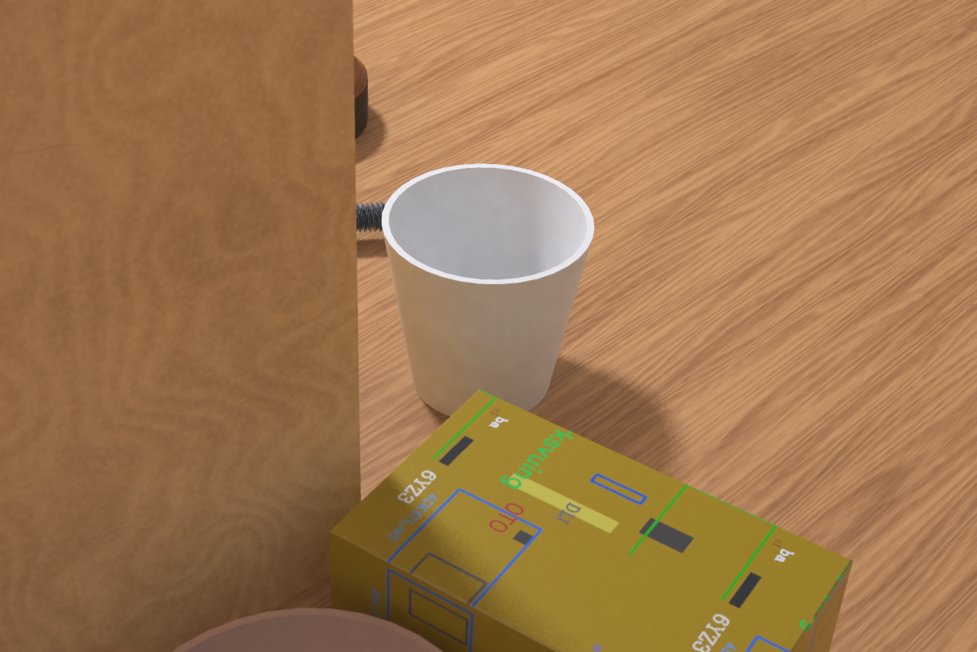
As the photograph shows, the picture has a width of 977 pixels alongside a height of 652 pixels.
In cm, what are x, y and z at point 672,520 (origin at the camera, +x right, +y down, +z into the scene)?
(6.7, 7.1, 56.5)

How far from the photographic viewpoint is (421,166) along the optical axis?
0.85 meters

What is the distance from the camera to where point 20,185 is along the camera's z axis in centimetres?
42.8

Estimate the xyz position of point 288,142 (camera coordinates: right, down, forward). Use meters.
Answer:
(-0.062, -0.057, 0.485)

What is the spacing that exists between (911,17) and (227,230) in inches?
26.21

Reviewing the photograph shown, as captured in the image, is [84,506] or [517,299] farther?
[517,299]

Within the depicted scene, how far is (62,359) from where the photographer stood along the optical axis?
0.47 meters

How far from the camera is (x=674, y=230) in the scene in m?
0.81

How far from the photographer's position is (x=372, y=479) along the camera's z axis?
659 mm

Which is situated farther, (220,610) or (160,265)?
(220,610)

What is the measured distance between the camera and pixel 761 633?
1.720 feet

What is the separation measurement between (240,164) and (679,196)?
407 millimetres

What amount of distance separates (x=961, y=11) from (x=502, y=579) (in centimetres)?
65.2

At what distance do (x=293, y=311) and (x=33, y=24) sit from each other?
15.0 centimetres

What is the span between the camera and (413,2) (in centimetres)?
101.0

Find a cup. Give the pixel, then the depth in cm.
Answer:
[485, 315], 64.1 cm

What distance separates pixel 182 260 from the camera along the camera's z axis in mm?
481

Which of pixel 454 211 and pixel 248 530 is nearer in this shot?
pixel 248 530
